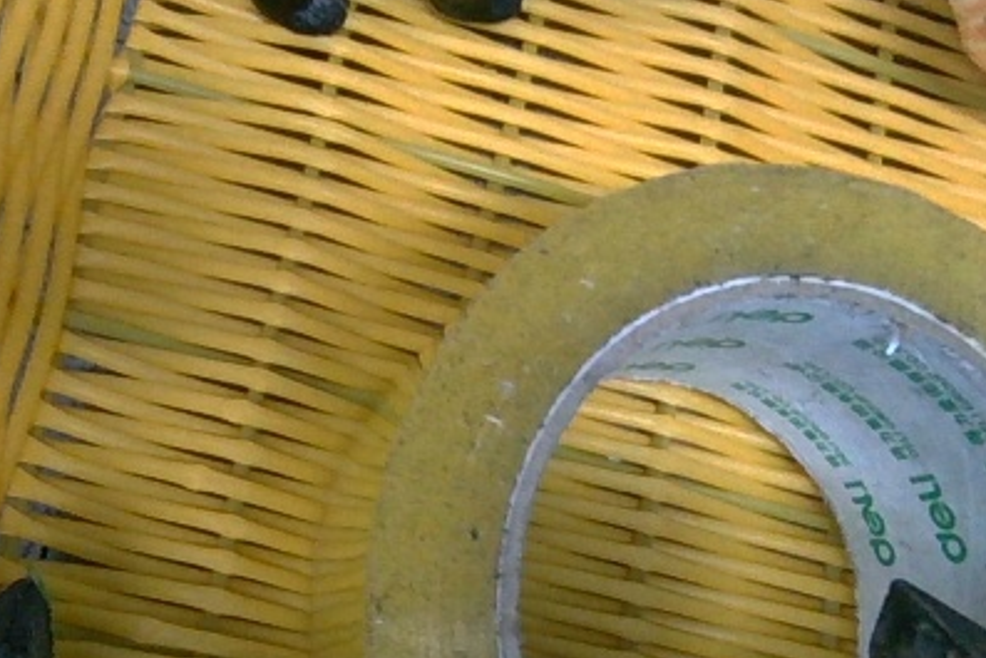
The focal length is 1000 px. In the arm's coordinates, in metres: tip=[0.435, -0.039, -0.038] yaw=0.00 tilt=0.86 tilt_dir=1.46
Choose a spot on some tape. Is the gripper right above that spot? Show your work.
Tape: pixel (967, 423)
Where the gripper would land: (454, 620)
Gap right in the picture ≈ 0.072 m
Gap up in the picture ≈ 0.029 m
Picture right, in the arm's axes = (cos(yaw), sin(yaw)) = (cos(0.00), sin(0.00)) = (1.000, 0.000)
Picture up, in the arm's axes = (-sin(yaw), cos(yaw)) = (0.000, 1.000)
Move = gap right × picture right + gap up × picture up = 0.072 × (1.000, 0.000) + 0.029 × (0.000, 1.000) = (0.072, 0.029) m
Goal = tip + move = (0.435, -0.039) + (0.072, 0.029) = (0.507, -0.010) m
Length of the move = √(0.072² + 0.029²) = 0.078 m
Lined up (within 0.02 m)? 0.078 ≥ 0.02, so no
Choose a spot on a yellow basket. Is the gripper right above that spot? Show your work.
Yellow basket: pixel (55, 271)
Where the gripper would land: (454, 620)
Gap right in the picture ≈ -0.053 m
Gap up in the picture ≈ 0.056 m
Picture right, in the arm's axes = (cos(yaw), sin(yaw)) = (cos(0.00), sin(0.00)) = (1.000, 0.000)
Picture up, in the arm's axes = (-sin(yaw), cos(yaw)) = (0.000, 1.000)
Move = gap right × picture right + gap up × picture up = -0.053 × (1.000, 0.000) + 0.056 × (0.000, 1.000) = (-0.053, 0.056) m
Goal = tip + move = (0.435, -0.039) + (-0.053, 0.056) = (0.382, 0.017) m
Length of the move = √((-0.053)² + 0.056²) = 0.077 m
Lined up (within 0.02 m)? 0.077 ≥ 0.02, so no
